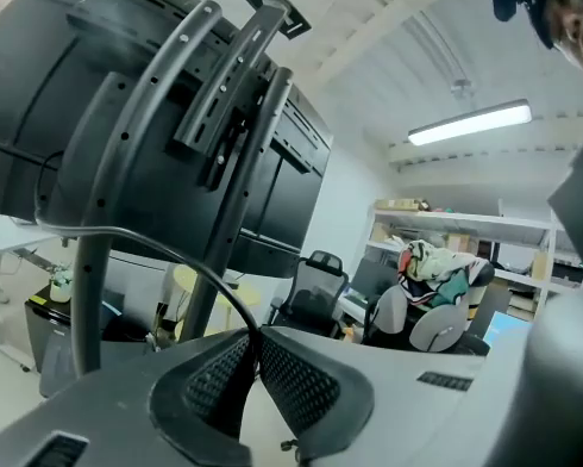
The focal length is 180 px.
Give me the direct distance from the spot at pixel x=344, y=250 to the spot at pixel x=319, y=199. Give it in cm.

Approximately 82.5 cm.

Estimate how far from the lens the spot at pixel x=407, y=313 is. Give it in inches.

Approximately 20.1 in.

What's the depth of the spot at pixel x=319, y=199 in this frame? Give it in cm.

Approximately 202.4 cm.

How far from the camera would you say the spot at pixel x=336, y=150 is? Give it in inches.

Approximately 82.3 in.

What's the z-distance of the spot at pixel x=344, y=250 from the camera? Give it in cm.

Approximately 241.5 cm.

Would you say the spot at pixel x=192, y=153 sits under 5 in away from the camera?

Nope.

